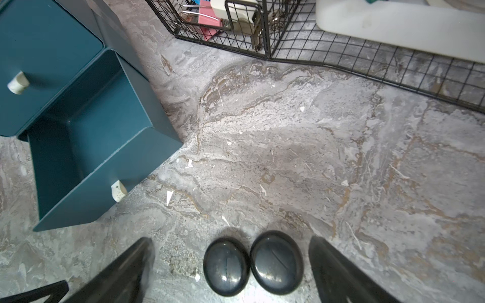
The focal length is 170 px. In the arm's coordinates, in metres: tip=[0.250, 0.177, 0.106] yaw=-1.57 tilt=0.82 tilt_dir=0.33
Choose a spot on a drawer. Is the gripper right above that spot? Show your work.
Drawer: pixel (51, 47)
Spot straight below the gripper: (263, 226)
Error right in the picture ≈ -0.212 m
Error up in the picture ≈ 0.179 m
Picture right, in the arm's axes = (cos(yaw), sin(yaw)) = (cos(-1.57), sin(-1.57)) = (0.001, -1.000)
Picture up, in the arm's axes = (-sin(yaw), cos(yaw)) = (1.000, 0.001)
Move = error right × picture right + error up × picture up = -0.212 × (0.001, -1.000) + 0.179 × (1.000, 0.001) = (0.179, 0.212) m
New position = tip + move = (0.250, 0.177) + (0.179, 0.212) = (0.429, 0.389) m
Distance to move = √(0.179² + 0.212²) = 0.277 m
Lined up (within 0.02 m)? 0.277 ≥ 0.02, so no
